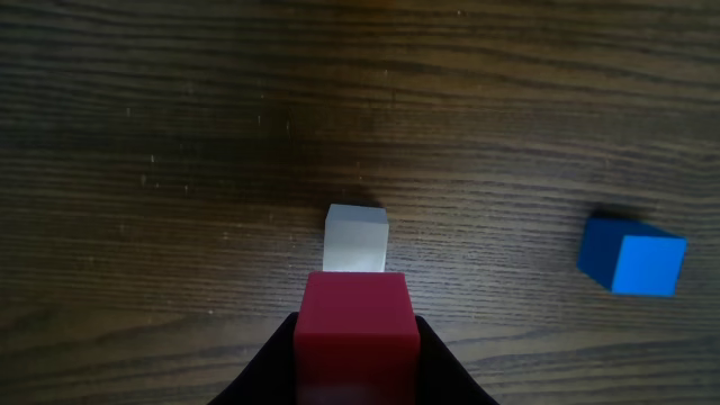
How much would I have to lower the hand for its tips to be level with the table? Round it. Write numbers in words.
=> eight centimetres
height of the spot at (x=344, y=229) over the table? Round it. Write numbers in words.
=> two centimetres
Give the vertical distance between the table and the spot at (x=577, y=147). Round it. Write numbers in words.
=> zero centimetres
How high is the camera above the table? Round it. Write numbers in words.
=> seventeen centimetres
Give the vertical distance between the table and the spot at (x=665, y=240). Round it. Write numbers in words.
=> three centimetres
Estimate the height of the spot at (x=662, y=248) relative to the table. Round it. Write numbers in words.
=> three centimetres
